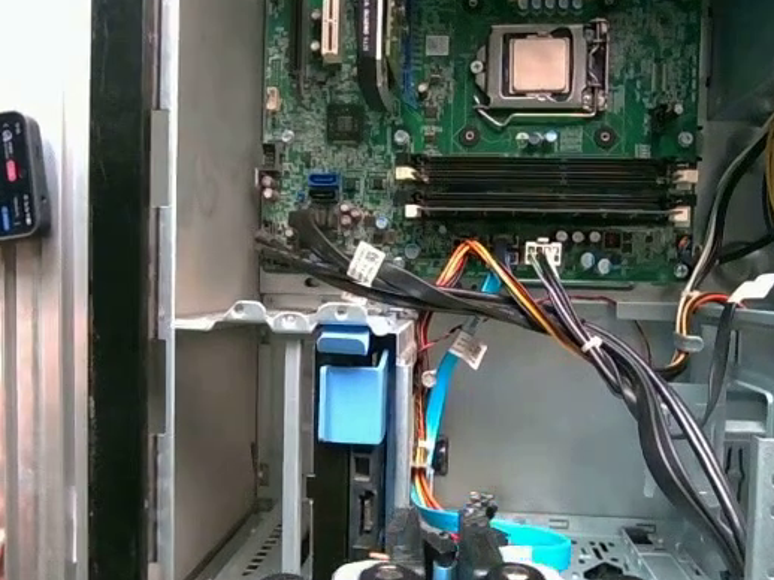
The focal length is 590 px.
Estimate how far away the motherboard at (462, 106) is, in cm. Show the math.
Real size ~ 24.2 cm
Edges: (265, 101), (698, 112)
Apparent size = sqrt((698 - 265)**2 + (112 - 101)**2) = 433 px
Distance = focal length * real size / apparent size = 590 * 24.2 / 433 = 33.0 cm
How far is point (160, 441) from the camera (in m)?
0.197
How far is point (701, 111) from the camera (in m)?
0.330
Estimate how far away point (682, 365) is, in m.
0.299
